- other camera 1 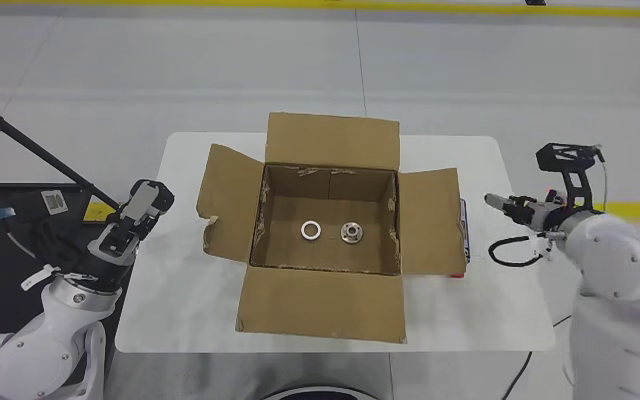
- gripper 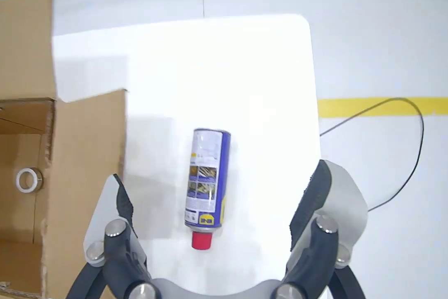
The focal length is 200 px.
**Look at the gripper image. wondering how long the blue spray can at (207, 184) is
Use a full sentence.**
The estimated length of the blue spray can at (207, 184) is 191 mm.

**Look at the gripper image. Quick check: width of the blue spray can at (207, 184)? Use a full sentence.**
The blue spray can at (207, 184) is roughly 60 mm across.

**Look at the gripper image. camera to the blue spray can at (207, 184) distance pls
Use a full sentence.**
Along the camera's viewing axis, the blue spray can at (207, 184) is 312 mm out.

